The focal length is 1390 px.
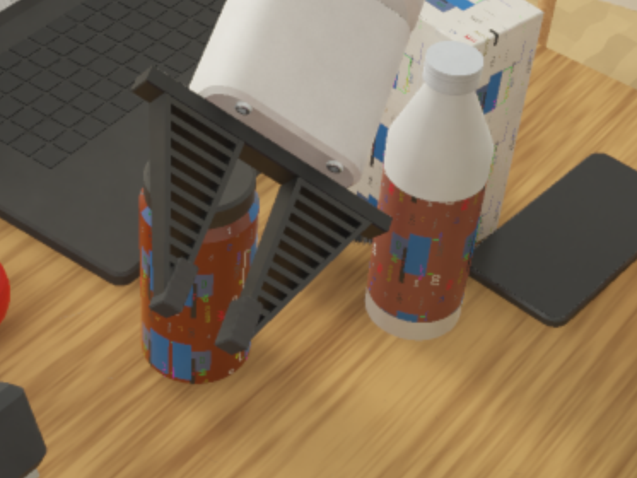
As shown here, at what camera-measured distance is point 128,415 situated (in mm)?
767

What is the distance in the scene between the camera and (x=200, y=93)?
0.41 metres

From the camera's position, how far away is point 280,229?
412 millimetres

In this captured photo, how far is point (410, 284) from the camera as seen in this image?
79.3cm

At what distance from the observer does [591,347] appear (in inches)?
32.69

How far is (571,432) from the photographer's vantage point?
782mm
